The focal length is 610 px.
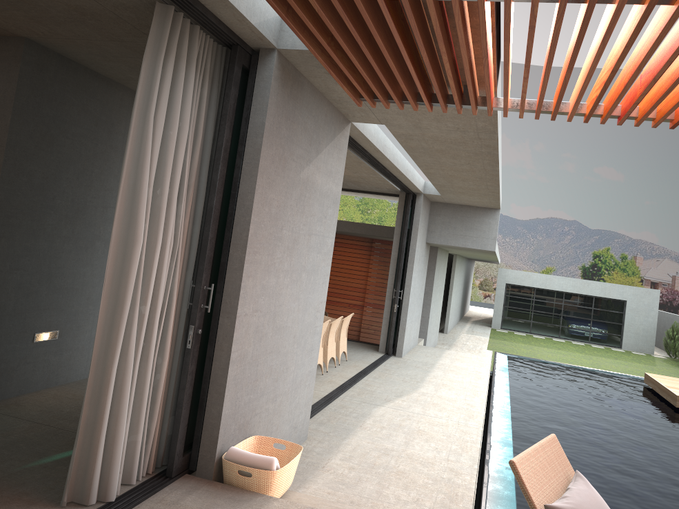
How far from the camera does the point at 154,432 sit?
4.08 metres

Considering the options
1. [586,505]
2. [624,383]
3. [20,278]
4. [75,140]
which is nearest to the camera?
[586,505]

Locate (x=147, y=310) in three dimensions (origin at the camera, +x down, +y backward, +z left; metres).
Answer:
(0.34, -3.77, 1.17)

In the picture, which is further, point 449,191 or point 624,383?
point 624,383

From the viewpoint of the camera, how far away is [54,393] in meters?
5.53

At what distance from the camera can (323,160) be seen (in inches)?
219

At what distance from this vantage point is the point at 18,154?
16.0 ft

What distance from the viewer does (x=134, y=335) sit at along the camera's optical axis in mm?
3649

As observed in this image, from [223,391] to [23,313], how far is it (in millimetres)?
2204

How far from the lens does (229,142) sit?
4.13 m

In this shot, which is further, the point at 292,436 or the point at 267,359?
the point at 292,436

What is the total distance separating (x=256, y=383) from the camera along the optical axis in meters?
4.71

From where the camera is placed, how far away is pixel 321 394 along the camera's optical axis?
815 centimetres

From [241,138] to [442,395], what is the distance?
6216 mm

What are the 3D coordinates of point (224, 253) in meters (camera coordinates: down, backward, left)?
(-0.01, -4.23, 0.80)

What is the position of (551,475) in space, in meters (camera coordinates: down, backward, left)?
(1.06, -3.05, -1.02)

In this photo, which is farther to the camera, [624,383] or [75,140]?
[624,383]

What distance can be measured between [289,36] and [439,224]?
9.70 m

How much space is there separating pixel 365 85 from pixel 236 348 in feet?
6.80

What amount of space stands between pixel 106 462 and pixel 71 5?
9.36 feet

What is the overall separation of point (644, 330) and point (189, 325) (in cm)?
2687

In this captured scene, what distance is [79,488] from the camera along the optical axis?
139 inches

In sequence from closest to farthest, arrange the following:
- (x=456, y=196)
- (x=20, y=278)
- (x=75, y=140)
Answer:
(x=20, y=278) < (x=75, y=140) < (x=456, y=196)
